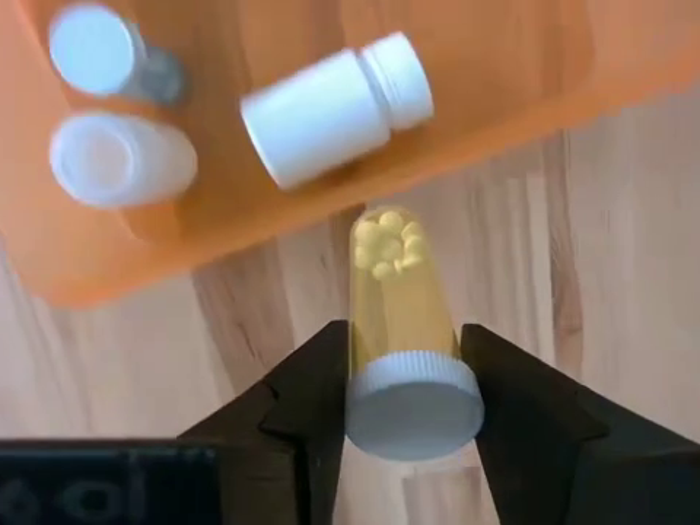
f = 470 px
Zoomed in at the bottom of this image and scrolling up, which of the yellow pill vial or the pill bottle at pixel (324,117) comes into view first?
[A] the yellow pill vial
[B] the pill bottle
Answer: A
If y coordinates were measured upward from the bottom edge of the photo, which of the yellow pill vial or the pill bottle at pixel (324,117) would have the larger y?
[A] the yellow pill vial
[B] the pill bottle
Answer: B
